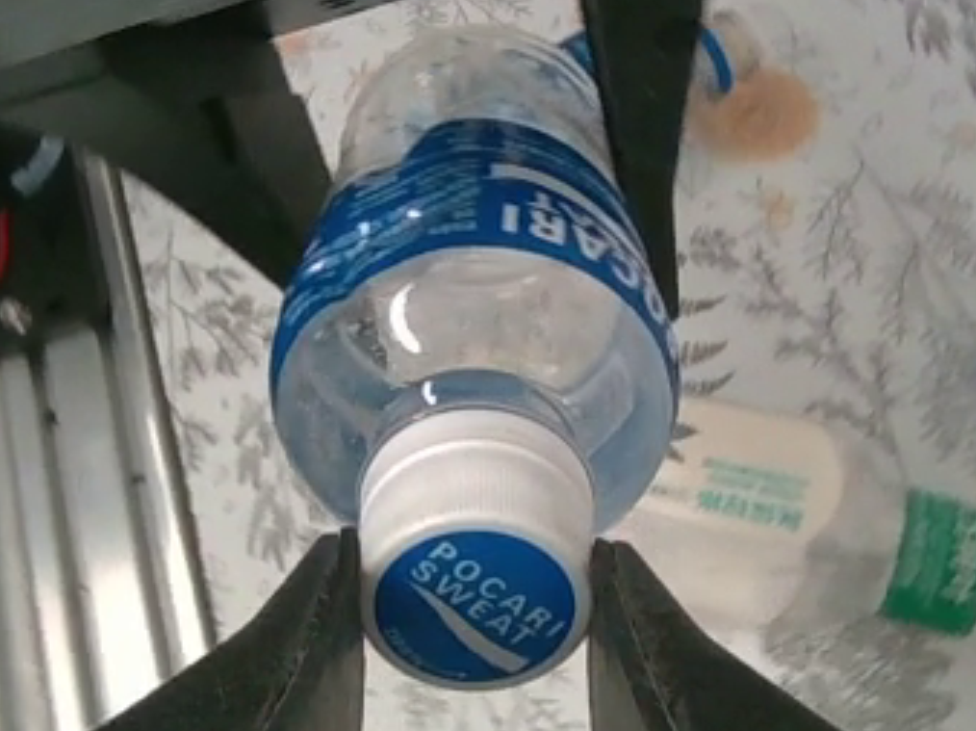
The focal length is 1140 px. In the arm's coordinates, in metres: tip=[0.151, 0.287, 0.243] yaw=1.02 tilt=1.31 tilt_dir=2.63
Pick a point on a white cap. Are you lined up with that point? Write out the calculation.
White cap: pixel (477, 507)
Spot straight below the gripper: (486, 563)
Error right in the image ≈ 0.002 m
Error up in the image ≈ 0.000 m
Image right, in the arm's axes = (cos(yaw), sin(yaw)) = (cos(1.02), sin(1.02)) = (0.523, 0.852)
Image up, in the arm's axes = (-sin(yaw), cos(yaw)) = (-0.852, 0.523)
Move = error right × image right + error up × image up = 0.002 × (0.523, 0.852) + 0.000 × (-0.852, 0.523) = (0.001, 0.002) m
Target = tip + move = (0.151, 0.287) + (0.001, 0.002) = (0.152, 0.289) m
Length of the move = √(0.001² + 0.002²) = 0.002 m
Lined up (within 0.02 m)? 0.002 < 0.02, so yes
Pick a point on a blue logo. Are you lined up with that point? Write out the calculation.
Blue logo: pixel (472, 608)
Spot straight below the gripper: (486, 563)
Error right in the image ≈ 0.003 m
Error up in the image ≈ -0.015 m
Image right, in the arm's axes = (cos(yaw), sin(yaw)) = (cos(1.02), sin(1.02)) = (0.523, 0.852)
Image up, in the arm's axes = (-sin(yaw), cos(yaw)) = (-0.852, 0.523)
Move = error right × image right + error up × image up = 0.003 × (0.523, 0.852) + (-0.015) × (-0.852, 0.523) = (0.014, -0.005) m
Target = tip + move = (0.151, 0.287) + (0.014, -0.005) = (0.165, 0.282) m
Length of the move = √(0.014² + (-0.005)²) = 0.015 m
Lined up (within 0.02 m)? 0.015 < 0.02, so yes
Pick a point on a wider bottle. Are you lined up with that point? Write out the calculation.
Wider bottle: pixel (477, 356)
Spot straight below the gripper: (486, 563)
Error right in the image ≈ -0.001 m
Error up in the image ≈ 0.028 m
Image right, in the arm's axes = (cos(yaw), sin(yaw)) = (cos(1.02), sin(1.02)) = (0.523, 0.852)
Image up, in the arm's axes = (-sin(yaw), cos(yaw)) = (-0.852, 0.523)
Move = error right × image right + error up × image up = -0.001 × (0.523, 0.852) + 0.028 × (-0.852, 0.523) = (-0.024, 0.014) m
Target = tip + move = (0.151, 0.287) + (-0.024, 0.014) = (0.127, 0.301) m
Length of the move = √((-0.024)² + 0.014²) = 0.028 m
Lined up (within 0.02 m)? 0.028 ≥ 0.02, so no
